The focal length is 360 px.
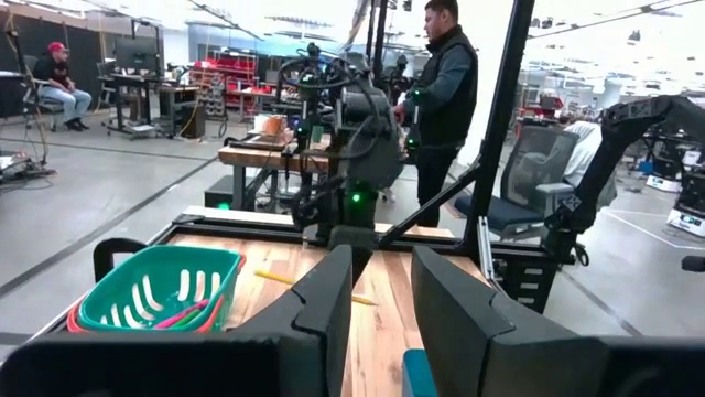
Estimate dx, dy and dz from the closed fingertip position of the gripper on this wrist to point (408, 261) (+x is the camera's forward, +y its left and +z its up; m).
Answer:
(0.741, -0.117, -0.124)

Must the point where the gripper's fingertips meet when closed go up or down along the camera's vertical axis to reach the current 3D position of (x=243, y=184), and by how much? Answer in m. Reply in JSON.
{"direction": "up", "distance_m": 0.112}

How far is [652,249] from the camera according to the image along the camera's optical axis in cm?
343.1

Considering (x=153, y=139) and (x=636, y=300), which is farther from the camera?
(x=153, y=139)

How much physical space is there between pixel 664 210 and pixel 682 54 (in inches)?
79.75

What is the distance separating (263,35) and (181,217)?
499.7cm

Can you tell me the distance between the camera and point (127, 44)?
5096 millimetres

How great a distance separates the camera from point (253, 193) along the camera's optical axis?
2.368 metres

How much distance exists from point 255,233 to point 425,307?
829mm

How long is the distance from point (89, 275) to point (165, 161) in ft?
9.288

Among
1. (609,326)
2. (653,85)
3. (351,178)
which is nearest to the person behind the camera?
(351,178)

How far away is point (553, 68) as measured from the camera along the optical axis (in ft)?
15.476

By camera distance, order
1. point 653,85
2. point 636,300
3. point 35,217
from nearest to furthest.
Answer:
point 636,300, point 35,217, point 653,85

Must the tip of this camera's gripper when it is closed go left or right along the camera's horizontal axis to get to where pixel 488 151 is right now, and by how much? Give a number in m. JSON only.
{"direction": "right", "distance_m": 0.295}

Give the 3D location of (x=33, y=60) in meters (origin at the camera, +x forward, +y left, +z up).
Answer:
(4.322, 3.925, 1.727)

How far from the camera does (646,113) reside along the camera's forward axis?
63.6cm

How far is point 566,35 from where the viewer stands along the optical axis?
454.3cm

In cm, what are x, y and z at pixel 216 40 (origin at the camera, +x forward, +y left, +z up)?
(532.1, 207.6, 241.8)

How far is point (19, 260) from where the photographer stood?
220.8cm

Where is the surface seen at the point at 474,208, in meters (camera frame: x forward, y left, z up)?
(0.868, -0.291, -0.018)

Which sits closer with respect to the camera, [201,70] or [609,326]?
[609,326]

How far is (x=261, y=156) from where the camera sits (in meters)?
1.839

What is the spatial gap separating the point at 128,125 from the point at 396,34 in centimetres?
438.7

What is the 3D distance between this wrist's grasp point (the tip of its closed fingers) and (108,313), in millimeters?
516

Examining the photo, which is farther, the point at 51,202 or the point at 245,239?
the point at 51,202

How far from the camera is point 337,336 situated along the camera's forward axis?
78mm

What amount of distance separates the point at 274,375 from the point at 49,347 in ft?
0.075
